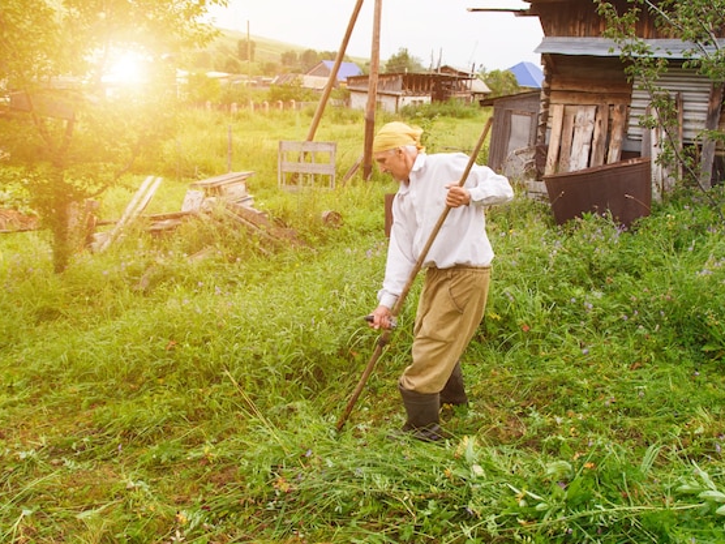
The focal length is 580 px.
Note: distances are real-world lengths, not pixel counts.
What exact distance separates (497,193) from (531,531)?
1.59 m

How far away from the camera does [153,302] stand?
5667 millimetres

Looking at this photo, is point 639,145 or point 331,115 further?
point 331,115

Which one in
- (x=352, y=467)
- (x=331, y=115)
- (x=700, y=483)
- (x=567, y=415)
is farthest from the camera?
(x=331, y=115)

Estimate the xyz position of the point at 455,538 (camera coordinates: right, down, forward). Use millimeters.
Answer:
(408, 1168, 2546)

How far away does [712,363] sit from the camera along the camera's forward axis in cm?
403

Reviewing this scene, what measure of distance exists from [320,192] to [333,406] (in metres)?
5.18

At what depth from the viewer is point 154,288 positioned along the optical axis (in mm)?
6077

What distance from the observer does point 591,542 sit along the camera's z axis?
7.77ft

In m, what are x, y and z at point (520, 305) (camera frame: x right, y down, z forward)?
(1.25, 0.27, 4.61)

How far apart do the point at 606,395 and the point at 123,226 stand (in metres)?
6.08

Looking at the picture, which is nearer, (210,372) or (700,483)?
(700,483)

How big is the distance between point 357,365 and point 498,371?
1.02 metres

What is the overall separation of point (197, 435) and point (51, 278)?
330 centimetres

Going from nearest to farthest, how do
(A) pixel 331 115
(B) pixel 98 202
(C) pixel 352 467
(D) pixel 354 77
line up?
1. (C) pixel 352 467
2. (B) pixel 98 202
3. (A) pixel 331 115
4. (D) pixel 354 77

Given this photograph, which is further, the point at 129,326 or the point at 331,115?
the point at 331,115

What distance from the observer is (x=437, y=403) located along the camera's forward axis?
3383 mm

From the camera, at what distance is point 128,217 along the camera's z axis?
25.4ft

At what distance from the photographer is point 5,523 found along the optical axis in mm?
2927

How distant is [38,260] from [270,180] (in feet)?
19.2

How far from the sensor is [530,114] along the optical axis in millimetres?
11723

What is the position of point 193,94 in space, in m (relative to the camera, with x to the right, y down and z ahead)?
(-1.97, -2.07, 6.67)

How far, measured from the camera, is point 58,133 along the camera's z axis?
6232 millimetres
